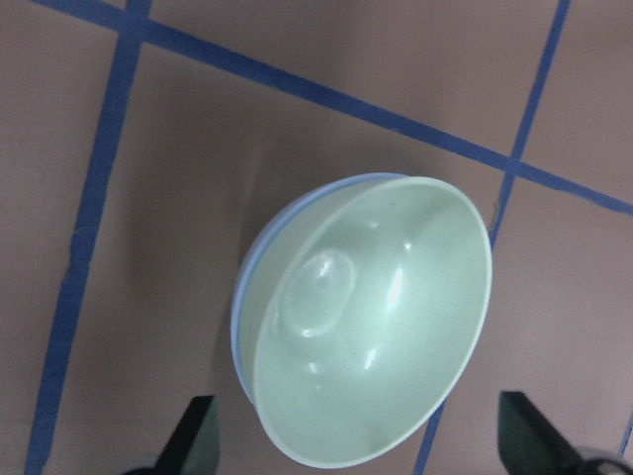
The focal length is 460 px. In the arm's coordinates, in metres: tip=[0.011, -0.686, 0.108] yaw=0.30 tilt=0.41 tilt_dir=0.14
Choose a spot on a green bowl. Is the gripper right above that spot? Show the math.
Green bowl: at (361, 304)
Where the gripper would land: (276, 321)
Gap right in the picture ≈ 0.052 m
Gap up in the picture ≈ 0.001 m
Picture right, in the arm's axes = (cos(yaw), sin(yaw)) = (cos(0.30), sin(0.30)) = (0.955, 0.296)
Picture up, in the arm's axes = (-sin(yaw), cos(yaw)) = (-0.296, 0.955)
Move = gap right · picture right + gap up · picture up = 0.052 · (0.955, 0.296) + 0.001 · (-0.296, 0.955) = (0.049, 0.016) m
Target = tip + move = (0.011, -0.686) + (0.049, 0.016) = (0.060, -0.670) m
Length of the move = √(0.049² + 0.016²) = 0.052 m
Lined up (within 0.02 m)? 0.052 ≥ 0.02, so no
